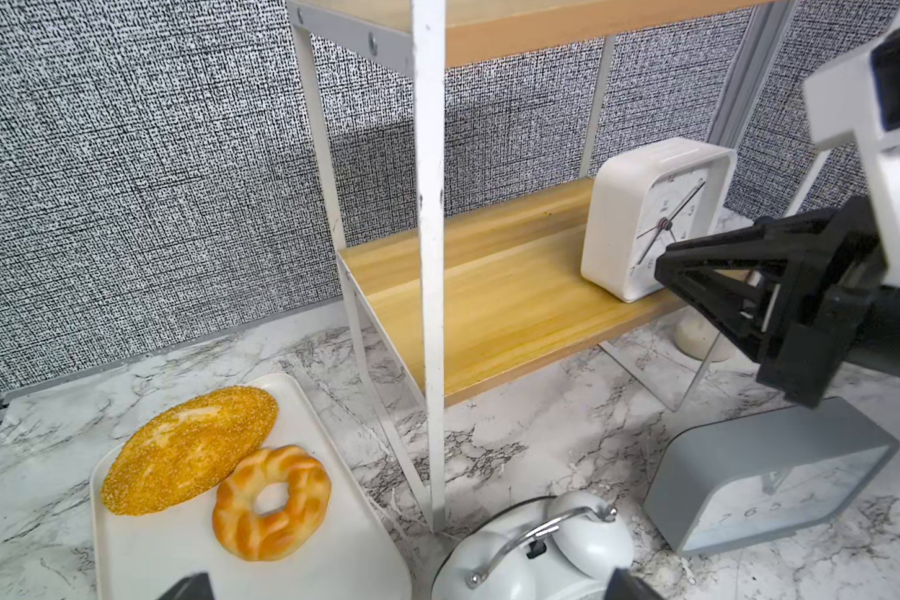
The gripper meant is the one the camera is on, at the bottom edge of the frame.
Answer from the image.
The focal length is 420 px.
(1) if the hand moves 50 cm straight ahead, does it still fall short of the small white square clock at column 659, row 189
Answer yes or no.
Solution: No
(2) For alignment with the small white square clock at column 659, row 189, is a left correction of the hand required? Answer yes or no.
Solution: No
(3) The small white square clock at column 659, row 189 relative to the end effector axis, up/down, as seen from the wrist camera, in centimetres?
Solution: Up 6.0 cm
